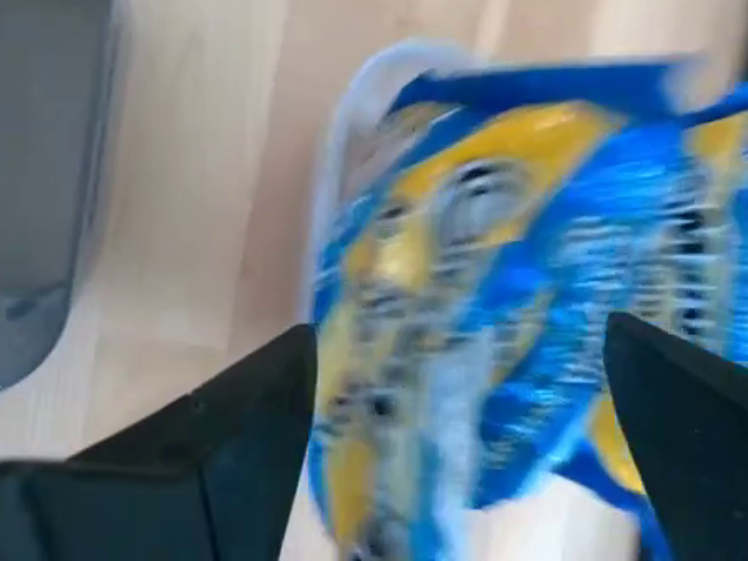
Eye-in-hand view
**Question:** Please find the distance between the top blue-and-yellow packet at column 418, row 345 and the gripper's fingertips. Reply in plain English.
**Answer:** The top blue-and-yellow packet at column 418, row 345 is located 0.019 meters from the end effector's fingertips.

